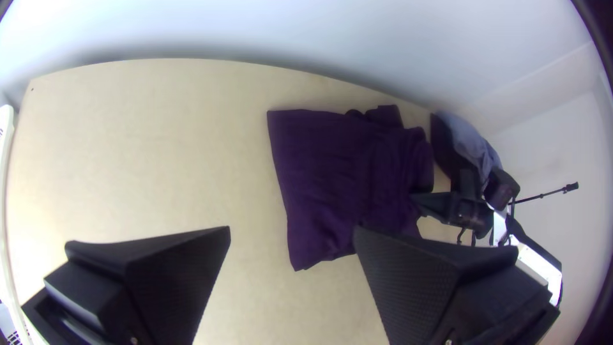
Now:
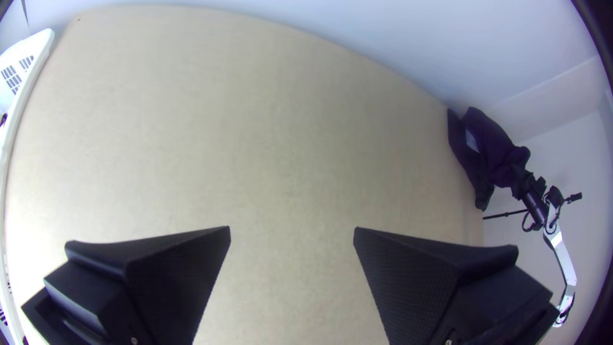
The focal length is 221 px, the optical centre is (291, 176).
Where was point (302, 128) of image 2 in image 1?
[254, 190]
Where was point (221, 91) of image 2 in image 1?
[168, 165]
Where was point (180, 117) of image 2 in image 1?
[134, 201]
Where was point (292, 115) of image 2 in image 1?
[242, 178]
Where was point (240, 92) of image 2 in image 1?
[186, 163]
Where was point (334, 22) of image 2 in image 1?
[294, 40]
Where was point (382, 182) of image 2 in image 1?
hidden
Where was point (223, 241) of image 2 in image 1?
on the gripper
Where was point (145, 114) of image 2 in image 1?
[104, 201]
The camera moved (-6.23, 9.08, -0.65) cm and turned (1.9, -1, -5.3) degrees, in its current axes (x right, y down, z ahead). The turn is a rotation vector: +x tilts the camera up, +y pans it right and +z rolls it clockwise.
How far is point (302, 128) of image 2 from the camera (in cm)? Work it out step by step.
Match in image 1: (254, 190)
Lens distortion: small
Corrected for the turn = (254, 190) rotated by (-1.9, 1, 5.3) degrees = (256, 194)
Disparity in y = 194 - 128 = 66 px
Pixels from centre = 194 - 176 = 18 px
Depth = (focal length · move down - pixels from centre · move ahead) / disparity = (221 · 9.08 - 18 · (-0.65)) / 66 = (2006.68 - (-11.7)) / 66 = 2018.38 / 66 = 30.6 cm
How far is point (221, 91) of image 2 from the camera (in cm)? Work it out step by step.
Match in image 1: (168, 165)
Lens distortion: too large to triangulate
Depth by eye ≈ 26.3 cm
